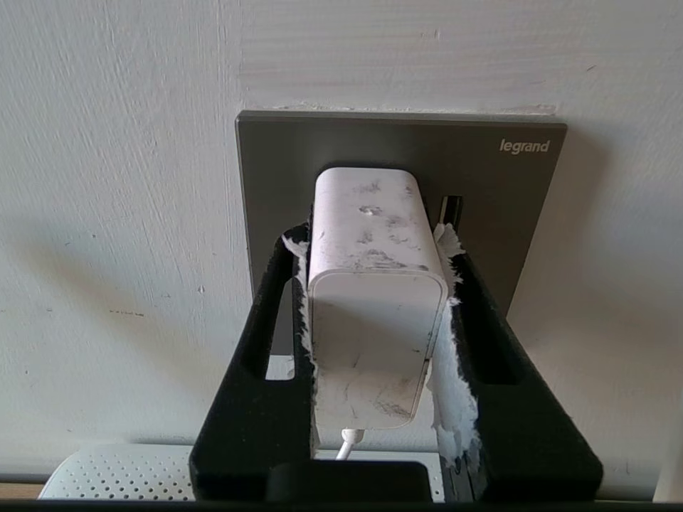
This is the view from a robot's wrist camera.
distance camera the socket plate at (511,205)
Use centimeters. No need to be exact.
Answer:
15 centimeters
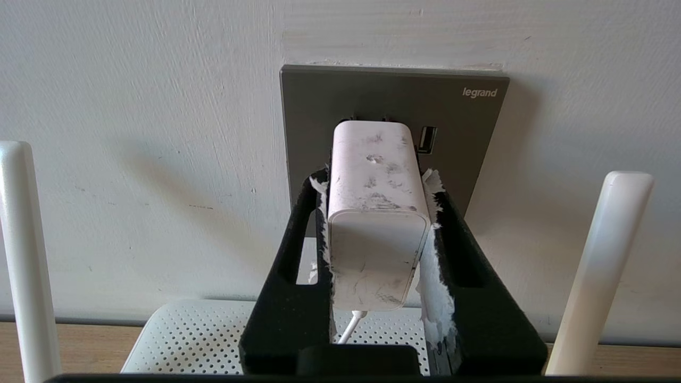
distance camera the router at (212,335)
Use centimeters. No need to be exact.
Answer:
22 centimeters
